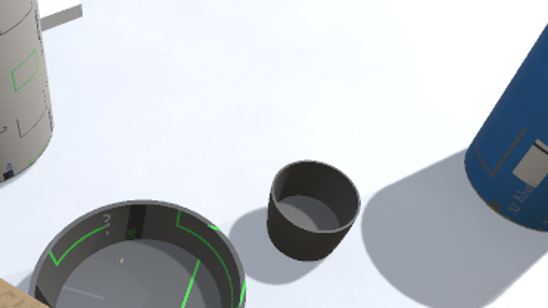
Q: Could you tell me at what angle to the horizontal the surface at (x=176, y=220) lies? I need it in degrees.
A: 75°
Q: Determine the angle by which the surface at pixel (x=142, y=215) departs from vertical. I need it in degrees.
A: 15°
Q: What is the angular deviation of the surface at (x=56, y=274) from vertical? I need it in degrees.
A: 16°
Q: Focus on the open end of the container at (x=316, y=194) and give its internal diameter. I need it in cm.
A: 3.7 cm
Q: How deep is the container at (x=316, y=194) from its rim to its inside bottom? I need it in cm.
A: 2.2 cm
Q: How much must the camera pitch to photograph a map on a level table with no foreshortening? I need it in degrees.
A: 43°
